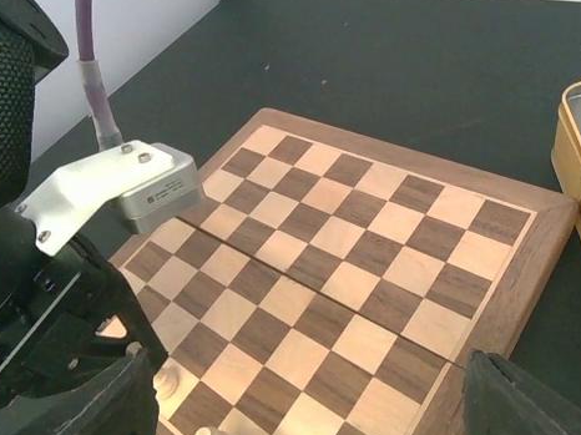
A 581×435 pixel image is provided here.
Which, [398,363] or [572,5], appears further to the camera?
[572,5]

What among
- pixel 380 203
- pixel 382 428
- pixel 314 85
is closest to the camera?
pixel 382 428

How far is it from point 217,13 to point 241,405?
0.587 meters

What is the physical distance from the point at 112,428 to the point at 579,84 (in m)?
0.369

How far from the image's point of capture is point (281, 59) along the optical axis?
0.572 m

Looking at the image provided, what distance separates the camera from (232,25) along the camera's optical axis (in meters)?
0.667

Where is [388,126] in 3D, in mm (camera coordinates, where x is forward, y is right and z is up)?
(447, 90, 84)

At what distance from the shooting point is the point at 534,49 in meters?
0.463

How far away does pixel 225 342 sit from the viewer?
0.320 meters

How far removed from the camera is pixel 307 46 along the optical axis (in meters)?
0.576

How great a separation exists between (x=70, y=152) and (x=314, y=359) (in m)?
0.419

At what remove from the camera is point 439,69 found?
1.580 feet

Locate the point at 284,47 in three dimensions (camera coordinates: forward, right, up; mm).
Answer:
(588, -7, 205)

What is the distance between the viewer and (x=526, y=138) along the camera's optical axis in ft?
1.288

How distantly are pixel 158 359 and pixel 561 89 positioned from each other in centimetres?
39.1

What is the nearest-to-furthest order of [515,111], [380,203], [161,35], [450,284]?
[450,284] → [380,203] → [515,111] → [161,35]

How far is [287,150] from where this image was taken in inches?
16.77

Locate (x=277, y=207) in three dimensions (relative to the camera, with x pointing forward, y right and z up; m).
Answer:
(0.384, -0.010, 0.008)

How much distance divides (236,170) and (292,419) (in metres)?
0.222

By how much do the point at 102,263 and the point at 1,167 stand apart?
0.233 ft

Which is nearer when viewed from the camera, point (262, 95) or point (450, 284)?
point (450, 284)

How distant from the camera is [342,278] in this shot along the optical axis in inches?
12.83

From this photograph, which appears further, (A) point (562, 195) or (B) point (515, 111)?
(B) point (515, 111)
